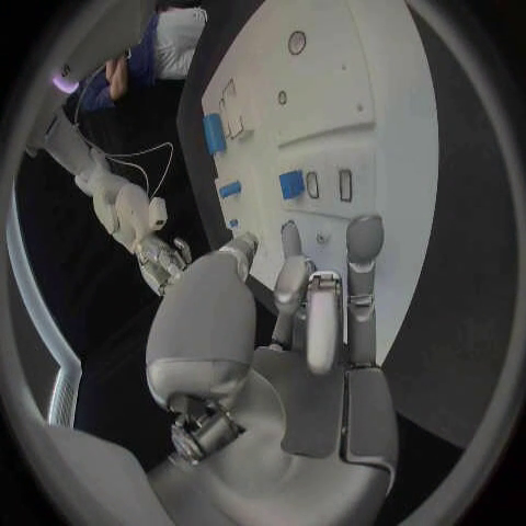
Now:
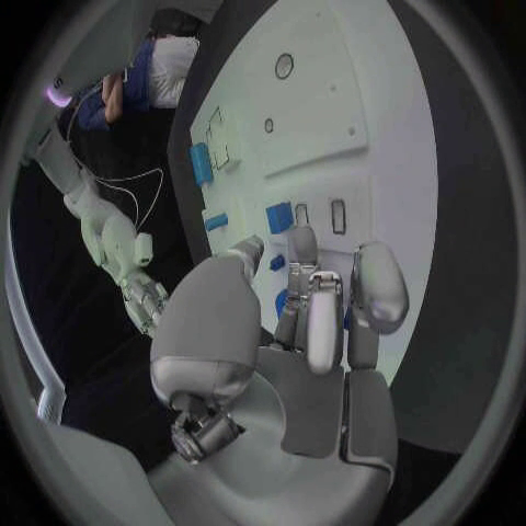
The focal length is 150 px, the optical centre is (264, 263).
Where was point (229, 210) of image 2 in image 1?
[242, 178]
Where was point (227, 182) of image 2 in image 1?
[240, 151]
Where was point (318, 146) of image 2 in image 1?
[328, 119]
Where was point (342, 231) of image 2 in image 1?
[348, 199]
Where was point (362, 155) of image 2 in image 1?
[369, 130]
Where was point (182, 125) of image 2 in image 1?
[192, 96]
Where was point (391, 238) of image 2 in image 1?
[394, 209]
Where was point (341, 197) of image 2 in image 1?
[348, 168]
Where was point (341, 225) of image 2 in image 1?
[347, 193]
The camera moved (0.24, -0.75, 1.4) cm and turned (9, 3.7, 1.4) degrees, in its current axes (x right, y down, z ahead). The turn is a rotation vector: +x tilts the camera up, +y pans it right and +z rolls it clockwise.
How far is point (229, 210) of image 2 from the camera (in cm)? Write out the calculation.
In image 1: (242, 178)
Lens distortion: too large to triangulate
Depth ≈ 23.4 cm
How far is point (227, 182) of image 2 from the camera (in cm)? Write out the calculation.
In image 1: (240, 151)
Lens distortion: too large to triangulate
Depth ≈ 21.8 cm
